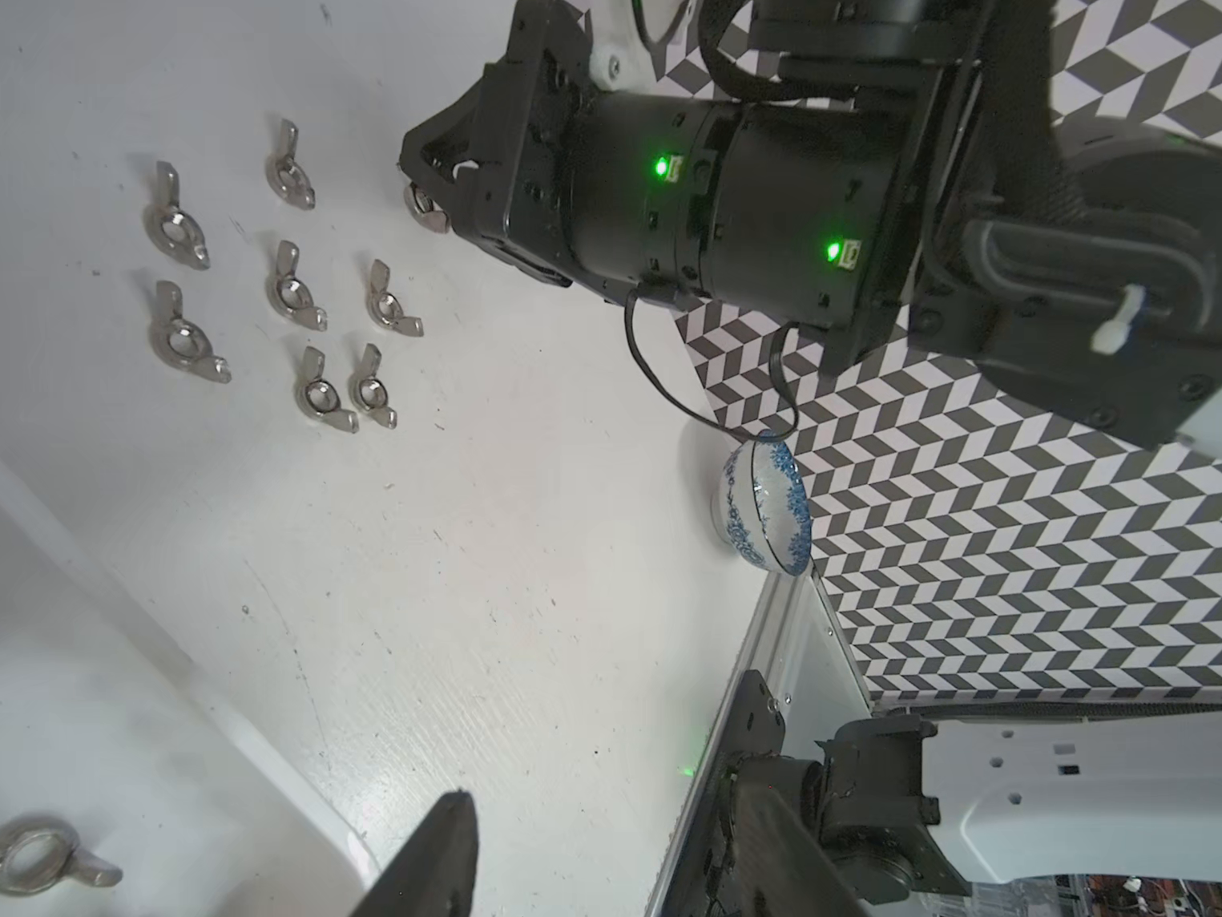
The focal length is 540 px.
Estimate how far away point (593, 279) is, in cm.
21.5
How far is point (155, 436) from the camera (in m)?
0.169
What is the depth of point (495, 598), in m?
0.264
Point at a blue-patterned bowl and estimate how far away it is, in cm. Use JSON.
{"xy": [747, 514], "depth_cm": 40.1}
